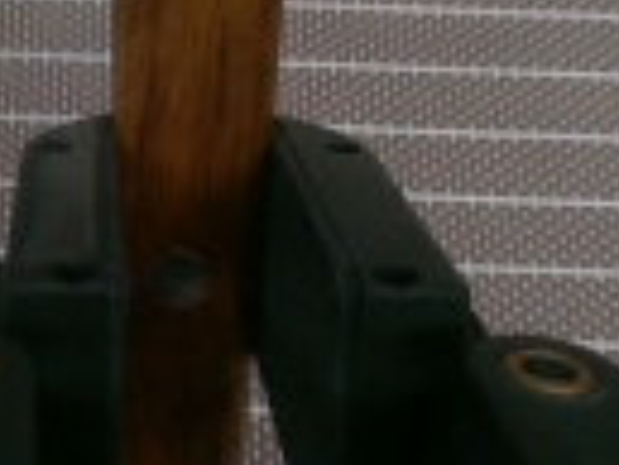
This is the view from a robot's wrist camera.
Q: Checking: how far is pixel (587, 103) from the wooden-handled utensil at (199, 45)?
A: About 5.3 inches
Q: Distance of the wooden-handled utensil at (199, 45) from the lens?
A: About 3.4 inches
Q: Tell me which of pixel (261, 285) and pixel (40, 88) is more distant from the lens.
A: Pixel (40, 88)
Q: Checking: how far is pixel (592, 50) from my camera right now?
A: About 8.3 inches
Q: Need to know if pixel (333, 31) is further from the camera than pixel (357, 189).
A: Yes
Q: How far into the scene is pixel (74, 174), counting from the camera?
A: About 3.4 inches
